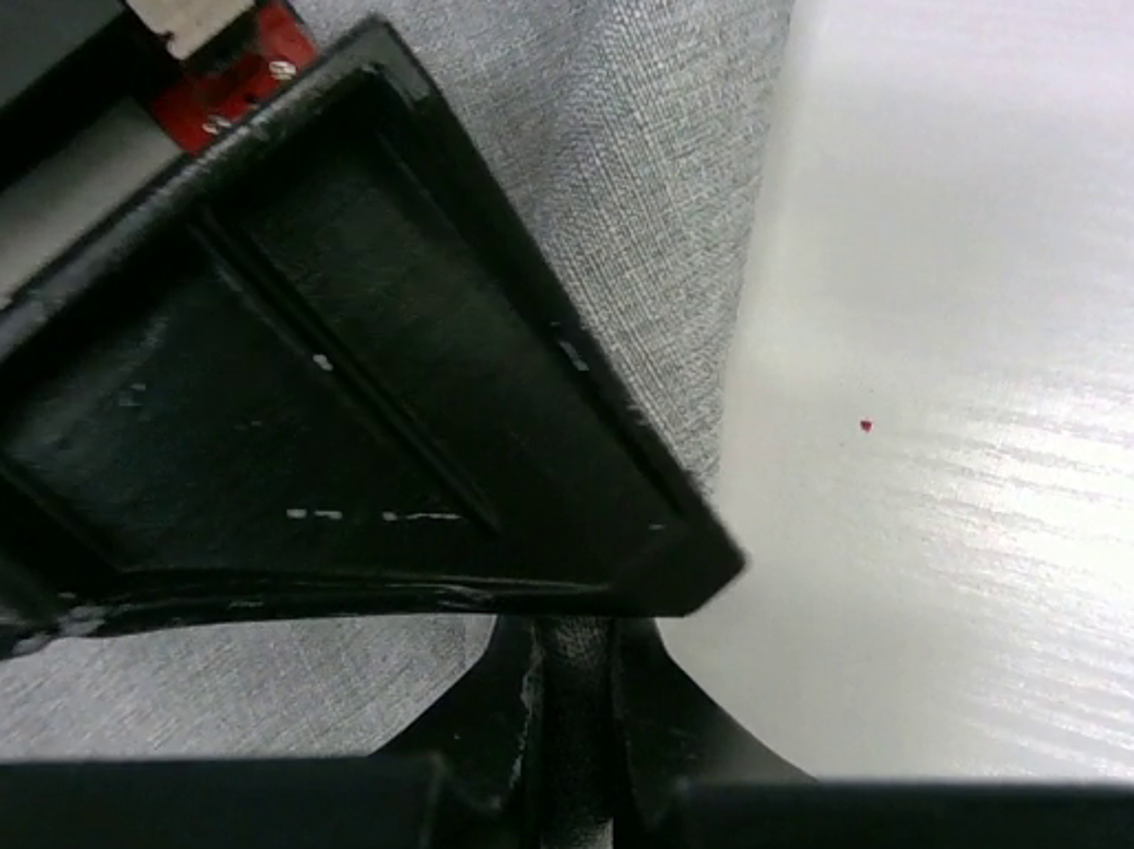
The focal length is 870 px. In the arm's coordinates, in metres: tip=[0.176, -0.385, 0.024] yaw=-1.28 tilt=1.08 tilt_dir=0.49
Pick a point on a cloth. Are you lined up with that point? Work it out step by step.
Cloth: pixel (610, 91)
Going straight down, the gripper lands at: (580, 605)
Gap right in the picture ≈ 0.010 m
Gap up in the picture ≈ 0.091 m
Picture right, in the arm's axes = (cos(yaw), sin(yaw)) = (cos(-1.28), sin(-1.28)) = (0.287, -0.958)
Picture up, in the arm's axes = (-sin(yaw), cos(yaw)) = (0.958, 0.287)
Move = gap right × picture right + gap up × picture up = 0.010 × (0.287, -0.958) + 0.091 × (0.958, 0.287) = (0.090, 0.017) m
Goal = tip + move = (0.176, -0.385) + (0.090, 0.017) = (0.266, -0.368) m
Length of the move = √(0.090² + 0.017²) = 0.092 m
Lined up (within 0.02 m)? 0.092 ≥ 0.02, so no
